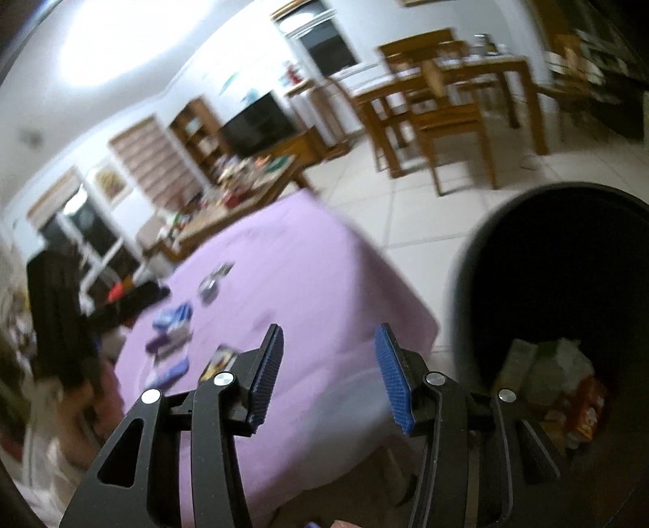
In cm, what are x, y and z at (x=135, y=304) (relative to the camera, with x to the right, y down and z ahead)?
(-16.3, 2.7, 16.7)

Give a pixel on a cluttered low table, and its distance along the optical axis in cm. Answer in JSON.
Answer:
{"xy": [243, 186], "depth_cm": 201.5}

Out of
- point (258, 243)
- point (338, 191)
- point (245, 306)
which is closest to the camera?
point (245, 306)

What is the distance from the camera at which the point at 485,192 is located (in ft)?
4.41

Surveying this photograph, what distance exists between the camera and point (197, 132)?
138.57 inches

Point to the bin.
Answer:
(568, 284)

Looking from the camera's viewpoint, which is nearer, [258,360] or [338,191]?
[258,360]

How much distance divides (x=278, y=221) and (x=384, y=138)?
1.74 metres

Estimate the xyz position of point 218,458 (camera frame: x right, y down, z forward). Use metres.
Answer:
(-0.026, 0.045, 0.044)

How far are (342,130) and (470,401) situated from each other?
3607 millimetres

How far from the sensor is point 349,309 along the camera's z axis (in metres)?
0.23

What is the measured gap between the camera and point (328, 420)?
160mm

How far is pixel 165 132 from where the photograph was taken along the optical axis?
3.37 meters

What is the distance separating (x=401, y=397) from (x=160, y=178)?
4.65 m

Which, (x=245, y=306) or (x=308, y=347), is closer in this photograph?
(x=308, y=347)

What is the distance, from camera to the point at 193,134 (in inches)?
136.68

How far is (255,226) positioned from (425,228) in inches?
46.43

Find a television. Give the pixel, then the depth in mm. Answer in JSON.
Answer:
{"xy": [259, 122], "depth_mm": 3119}

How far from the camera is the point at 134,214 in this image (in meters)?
2.98

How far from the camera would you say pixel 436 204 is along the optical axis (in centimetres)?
150.4
